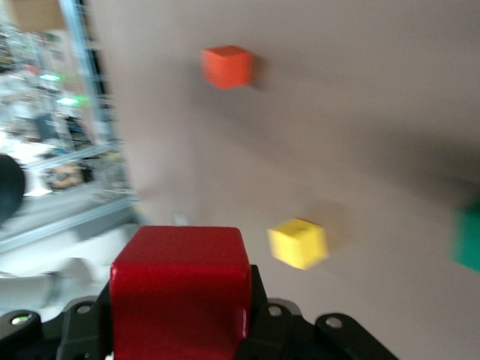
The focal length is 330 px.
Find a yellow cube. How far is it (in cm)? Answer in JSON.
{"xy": [297, 243], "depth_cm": 44.8}
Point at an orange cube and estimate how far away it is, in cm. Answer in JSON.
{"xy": [226, 67], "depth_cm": 47.6}
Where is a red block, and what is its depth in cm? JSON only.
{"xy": [180, 291], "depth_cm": 11.8}
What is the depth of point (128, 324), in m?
0.119
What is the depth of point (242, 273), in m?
0.119
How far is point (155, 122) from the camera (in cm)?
96.7
